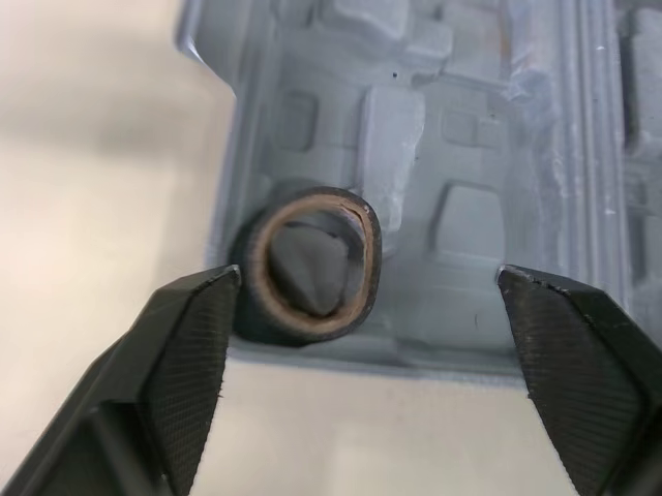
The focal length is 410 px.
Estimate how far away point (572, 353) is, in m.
0.073
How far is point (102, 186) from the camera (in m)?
0.126
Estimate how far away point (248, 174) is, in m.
0.126
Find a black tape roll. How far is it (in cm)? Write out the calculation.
Position in the image: (267, 319)
Endpoints: (306, 189), (306, 343)
Size in pixels = 343 - 189 = 154 px
Actual size ~ 4.6 cm
Depth = focal length * actual size / size in pixels = 410 * 4.6 / 154 = 12.2 cm
